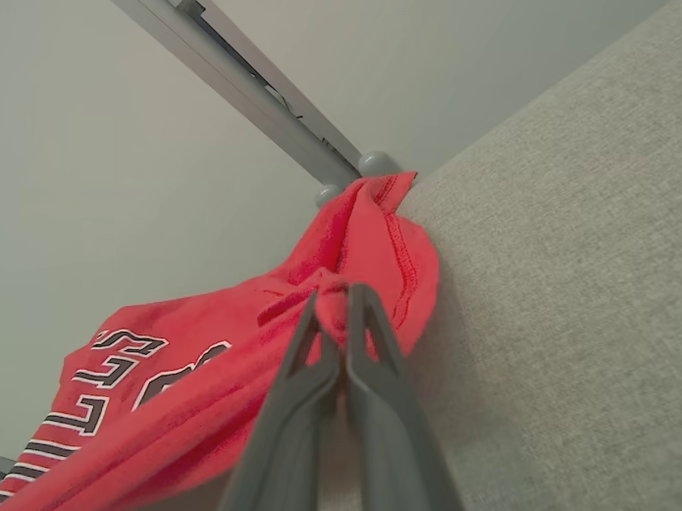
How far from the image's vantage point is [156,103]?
0.504m

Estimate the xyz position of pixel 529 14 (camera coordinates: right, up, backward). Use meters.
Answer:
(0.175, 0.225, -0.451)

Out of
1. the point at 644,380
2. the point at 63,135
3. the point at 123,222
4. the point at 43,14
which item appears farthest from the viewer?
the point at 123,222

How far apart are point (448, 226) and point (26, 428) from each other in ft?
3.097

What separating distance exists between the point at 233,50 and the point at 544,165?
0.373 meters

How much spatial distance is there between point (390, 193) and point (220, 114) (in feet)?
1.004

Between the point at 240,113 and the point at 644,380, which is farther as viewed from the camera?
the point at 240,113

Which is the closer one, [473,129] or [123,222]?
[473,129]

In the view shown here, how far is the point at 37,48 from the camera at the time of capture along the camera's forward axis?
0.463m

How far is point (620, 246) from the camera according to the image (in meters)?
0.150

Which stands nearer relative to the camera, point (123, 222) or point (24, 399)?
point (123, 222)

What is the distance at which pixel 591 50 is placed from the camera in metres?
0.470

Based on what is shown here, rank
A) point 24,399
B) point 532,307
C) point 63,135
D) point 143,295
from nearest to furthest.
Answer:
point 532,307 → point 63,135 → point 143,295 → point 24,399

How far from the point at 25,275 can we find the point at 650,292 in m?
0.718

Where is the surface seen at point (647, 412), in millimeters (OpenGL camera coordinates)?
(75, -38, -118)

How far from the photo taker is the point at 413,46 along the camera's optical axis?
0.469 metres

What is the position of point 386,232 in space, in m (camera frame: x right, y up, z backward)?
(0.020, 0.010, -0.223)

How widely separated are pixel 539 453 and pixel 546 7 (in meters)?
0.446

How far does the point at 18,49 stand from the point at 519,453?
554 mm

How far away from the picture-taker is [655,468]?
4.36 inches

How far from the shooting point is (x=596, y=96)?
0.200 m

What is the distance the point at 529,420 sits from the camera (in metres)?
0.137

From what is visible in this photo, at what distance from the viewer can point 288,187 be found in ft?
1.891
